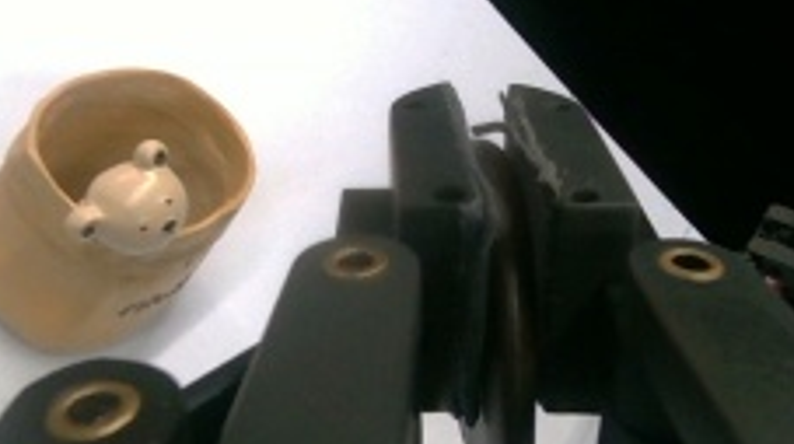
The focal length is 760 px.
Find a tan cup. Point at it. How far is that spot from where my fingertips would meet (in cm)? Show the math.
Where the fingertips would meet: at (463, 191), depth: about 10.8 cm
Tan cup: at (71, 291), depth: about 24.6 cm
Forward = object depth - fingertip depth = 24.6 - 10.8 = 13.8 cm
Right of the fingertips: about -12.1 cm
Down from the fingertips: about 2.7 cm
Distance = sqrt(forward^2 + right^2 + down^2) = sqrt(13.8^2 + (-12.1)^2 + 2.7^2) = 18.6 cm
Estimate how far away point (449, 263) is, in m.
0.090
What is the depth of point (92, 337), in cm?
26.9
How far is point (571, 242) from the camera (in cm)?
8.7
